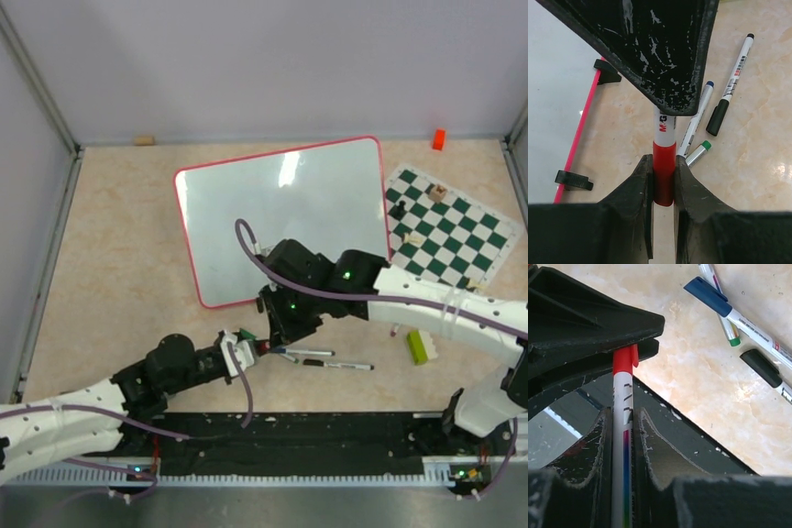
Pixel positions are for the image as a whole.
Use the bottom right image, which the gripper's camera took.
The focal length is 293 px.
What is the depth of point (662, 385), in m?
0.31
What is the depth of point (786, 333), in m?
0.24
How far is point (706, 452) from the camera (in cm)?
32.6
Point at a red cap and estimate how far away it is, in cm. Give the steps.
Location: (624, 358)
Edges: (613, 359), (638, 359)
Apparent size = 638 - 613 = 25 px
Physical size: about 1.4 cm
Distance = focal length * physical size / apparent size = 293 * 1.4 / 25 = 16.4 cm
